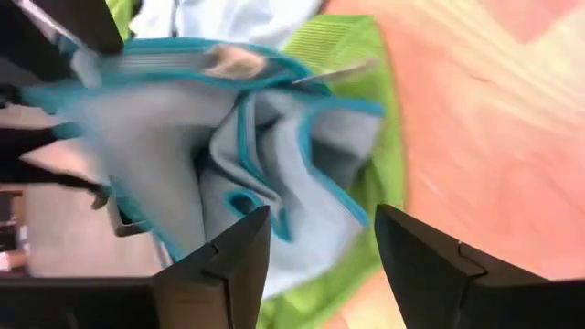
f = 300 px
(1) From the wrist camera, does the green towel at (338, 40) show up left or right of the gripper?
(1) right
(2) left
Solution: (1) right
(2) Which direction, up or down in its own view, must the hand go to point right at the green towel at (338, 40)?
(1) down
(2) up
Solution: (2) up
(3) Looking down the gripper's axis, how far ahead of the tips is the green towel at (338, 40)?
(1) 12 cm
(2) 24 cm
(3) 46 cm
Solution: (1) 12 cm
